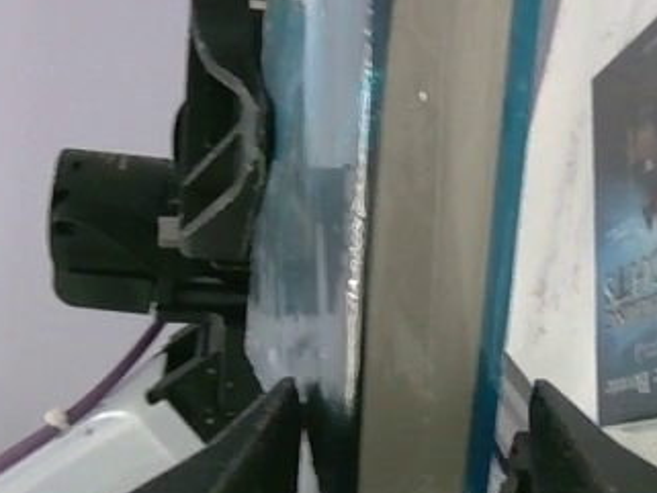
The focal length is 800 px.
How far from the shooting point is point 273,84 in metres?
0.22

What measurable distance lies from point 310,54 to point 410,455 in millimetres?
80

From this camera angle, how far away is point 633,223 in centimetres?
41.5

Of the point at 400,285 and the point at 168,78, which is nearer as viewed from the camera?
the point at 400,285

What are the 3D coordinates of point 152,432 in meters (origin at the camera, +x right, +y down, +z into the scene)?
(-0.081, 0.087, 0.379)

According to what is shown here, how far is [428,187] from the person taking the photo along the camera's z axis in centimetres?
11.0

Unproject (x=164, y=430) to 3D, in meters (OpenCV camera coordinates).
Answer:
(-0.075, 0.086, 0.379)

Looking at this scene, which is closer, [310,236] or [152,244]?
[310,236]

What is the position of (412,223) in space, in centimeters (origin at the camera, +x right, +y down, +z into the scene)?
(1.2, -0.3, 11.1)

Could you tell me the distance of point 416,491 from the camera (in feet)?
0.39

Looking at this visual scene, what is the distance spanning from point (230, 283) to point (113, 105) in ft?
1.14

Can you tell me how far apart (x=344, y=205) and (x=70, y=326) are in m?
0.64

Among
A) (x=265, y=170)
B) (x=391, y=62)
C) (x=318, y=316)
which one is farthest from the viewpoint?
(x=265, y=170)

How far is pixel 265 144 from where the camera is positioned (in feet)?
0.69

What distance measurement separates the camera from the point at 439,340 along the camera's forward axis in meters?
0.11

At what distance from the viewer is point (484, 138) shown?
0.11 meters

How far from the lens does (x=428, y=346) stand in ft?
0.37

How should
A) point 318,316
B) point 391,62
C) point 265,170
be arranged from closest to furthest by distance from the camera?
point 391,62 → point 318,316 → point 265,170

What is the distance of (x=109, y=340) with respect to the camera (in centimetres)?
72.9

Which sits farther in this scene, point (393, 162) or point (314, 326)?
point (314, 326)

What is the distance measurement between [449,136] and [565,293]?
452 millimetres

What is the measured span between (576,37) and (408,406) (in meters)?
0.52
